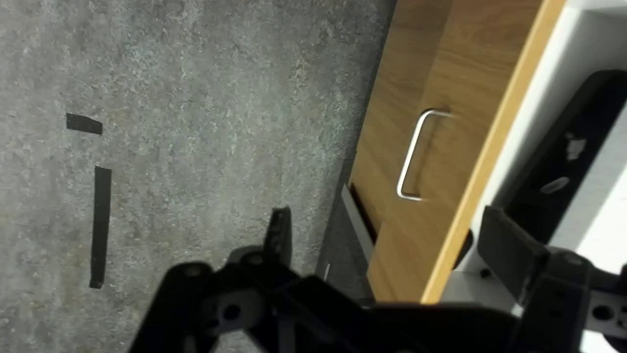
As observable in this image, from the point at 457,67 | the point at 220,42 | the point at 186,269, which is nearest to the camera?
the point at 186,269

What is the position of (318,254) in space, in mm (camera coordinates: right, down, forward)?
(13, 294, 1375)

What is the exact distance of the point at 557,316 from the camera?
0.276 ft

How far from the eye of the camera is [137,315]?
56.20 inches

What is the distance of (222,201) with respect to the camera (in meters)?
1.254

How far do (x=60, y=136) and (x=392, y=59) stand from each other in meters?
1.008

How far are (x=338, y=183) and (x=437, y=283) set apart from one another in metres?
0.884

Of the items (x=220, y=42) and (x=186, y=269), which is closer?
(x=186, y=269)

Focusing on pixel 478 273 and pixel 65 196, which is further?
pixel 65 196

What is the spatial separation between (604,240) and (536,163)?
0.131 metres

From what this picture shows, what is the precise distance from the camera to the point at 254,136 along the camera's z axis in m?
1.164

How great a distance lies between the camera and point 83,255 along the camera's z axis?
4.214 feet

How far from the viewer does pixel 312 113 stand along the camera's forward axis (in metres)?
1.146

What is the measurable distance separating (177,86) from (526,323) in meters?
1.143

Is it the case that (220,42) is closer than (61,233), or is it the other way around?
(220,42)

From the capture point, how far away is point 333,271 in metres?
1.253

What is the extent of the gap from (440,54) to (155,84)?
912 millimetres

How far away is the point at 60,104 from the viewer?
1.064 metres

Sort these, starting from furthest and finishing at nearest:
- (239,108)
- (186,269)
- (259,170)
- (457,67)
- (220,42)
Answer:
(259,170), (239,108), (220,42), (457,67), (186,269)

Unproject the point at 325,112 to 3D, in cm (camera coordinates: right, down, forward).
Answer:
(3.3, -20.7, 114.7)

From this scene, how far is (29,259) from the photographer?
1.264 meters

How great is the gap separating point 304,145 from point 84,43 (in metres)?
0.691

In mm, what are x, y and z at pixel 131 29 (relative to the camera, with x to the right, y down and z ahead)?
(-513, -412, 1002)
